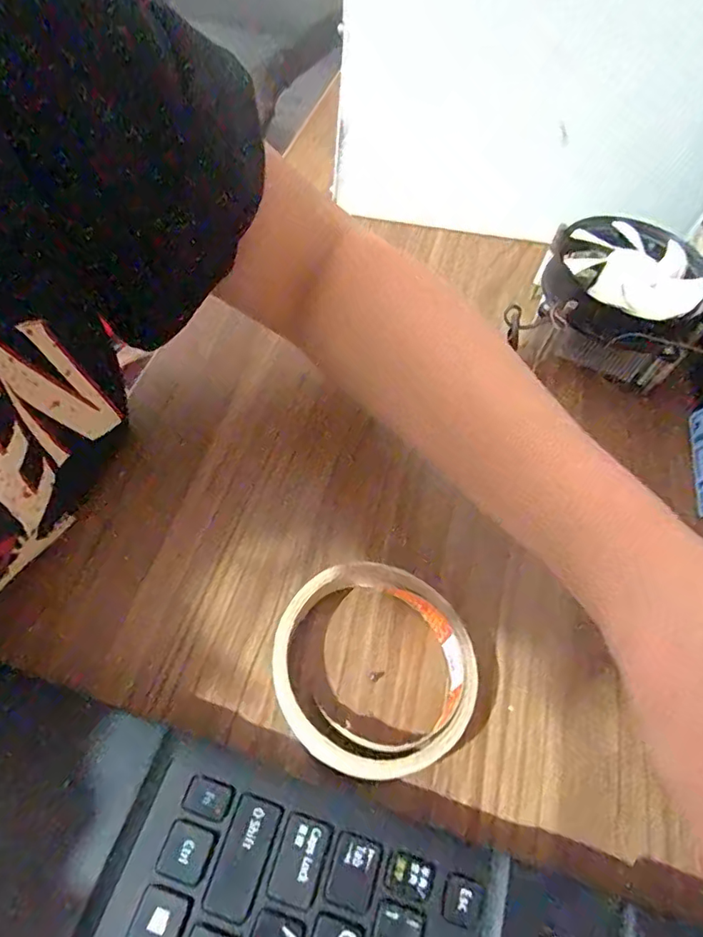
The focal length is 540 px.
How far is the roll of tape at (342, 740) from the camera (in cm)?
23.9
